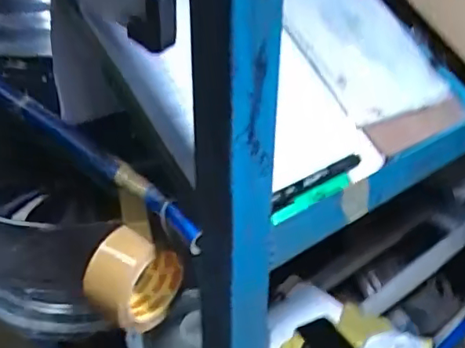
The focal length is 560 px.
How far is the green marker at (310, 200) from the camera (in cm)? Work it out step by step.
Opposite edges: (271, 219), (349, 177)
Real size across the line of sight ≈ 8.4 cm
Apparent size = sqrt((349 - 271)^2 + (219 - 177)^2) = 89 px
Distance from the camera = focal length * real size / apparent size = 560 * 8.4 / 89 = 52.9 cm
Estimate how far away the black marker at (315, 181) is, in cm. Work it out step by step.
Opposite edges: (271, 203), (359, 155)
Real size across the line of sight ≈ 9.8 cm
Apparent size = sqrt((359 - 271)^2 + (203 - 155)^2) = 100 px
Distance from the camera = focal length * real size / apparent size = 560 * 9.8 / 100 = 54.9 cm
